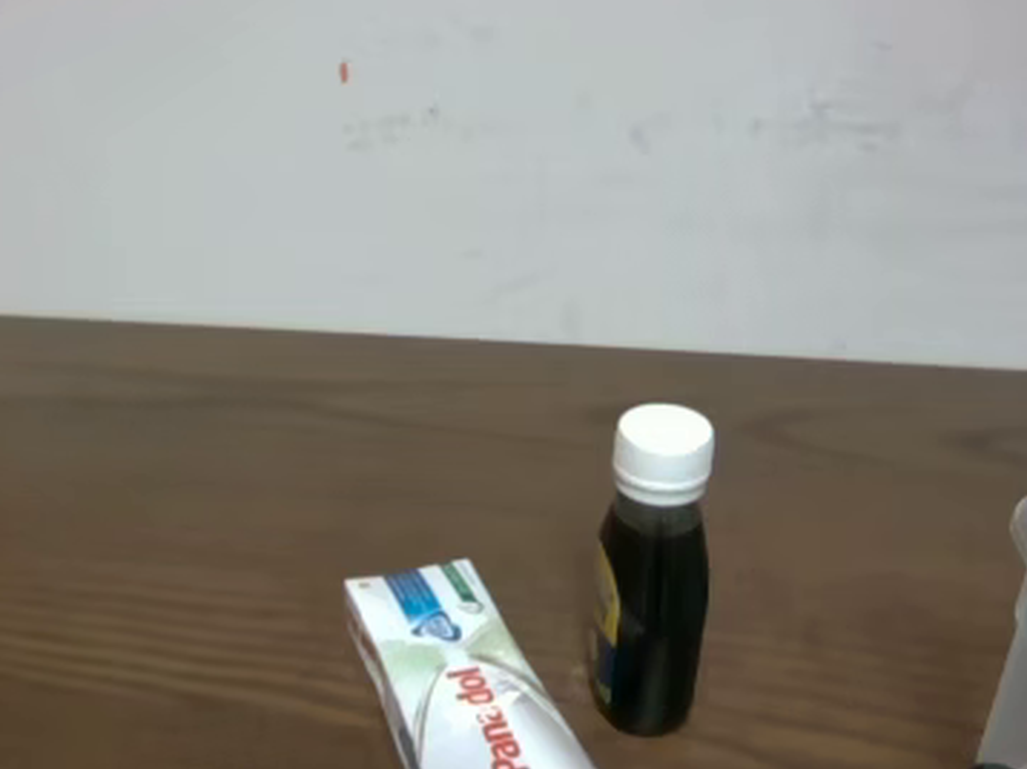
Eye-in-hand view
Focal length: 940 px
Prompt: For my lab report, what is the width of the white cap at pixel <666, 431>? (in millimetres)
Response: approximately 28 mm

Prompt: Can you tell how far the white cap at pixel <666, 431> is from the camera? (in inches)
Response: approximately 10.9 in

